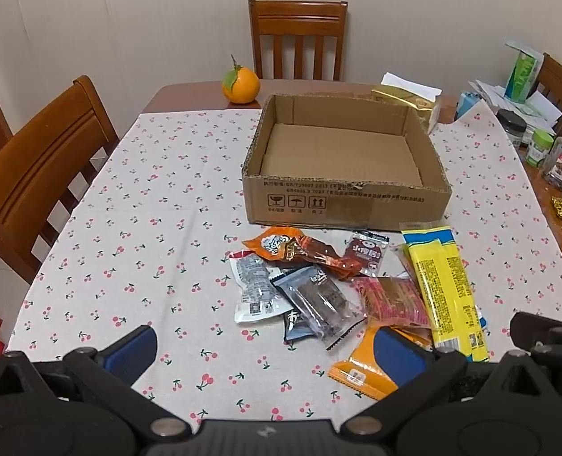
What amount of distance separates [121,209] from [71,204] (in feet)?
0.643

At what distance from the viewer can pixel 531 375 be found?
0.221 feet

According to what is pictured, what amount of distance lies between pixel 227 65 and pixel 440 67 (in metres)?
0.967

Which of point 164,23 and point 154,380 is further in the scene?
point 164,23

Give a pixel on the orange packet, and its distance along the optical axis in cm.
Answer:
(359,369), 27.8 cm

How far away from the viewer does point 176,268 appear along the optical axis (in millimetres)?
380

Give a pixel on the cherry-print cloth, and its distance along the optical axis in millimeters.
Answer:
(144, 236), 417 millimeters

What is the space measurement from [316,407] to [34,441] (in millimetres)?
274

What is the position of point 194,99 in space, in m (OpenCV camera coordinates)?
(-0.193, -0.295, 0.701)

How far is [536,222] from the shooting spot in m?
0.434

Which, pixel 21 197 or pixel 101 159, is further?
pixel 101 159

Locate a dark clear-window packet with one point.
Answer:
(317, 298)

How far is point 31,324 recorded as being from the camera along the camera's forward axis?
0.316 m

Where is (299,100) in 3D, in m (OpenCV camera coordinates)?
(0.033, -0.222, 0.548)

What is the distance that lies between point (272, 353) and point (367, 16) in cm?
136.8

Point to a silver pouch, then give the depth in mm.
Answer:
[254, 285], 341 mm

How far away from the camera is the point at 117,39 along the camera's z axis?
122.1 cm

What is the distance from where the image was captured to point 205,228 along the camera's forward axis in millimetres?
426

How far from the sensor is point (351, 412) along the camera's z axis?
26.7 centimetres

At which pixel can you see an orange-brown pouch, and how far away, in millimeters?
(292, 250), 365 millimeters

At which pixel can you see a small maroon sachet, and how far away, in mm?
(367, 251), 391 mm

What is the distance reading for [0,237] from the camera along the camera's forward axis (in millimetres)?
359

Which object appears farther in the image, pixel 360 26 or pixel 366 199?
pixel 360 26
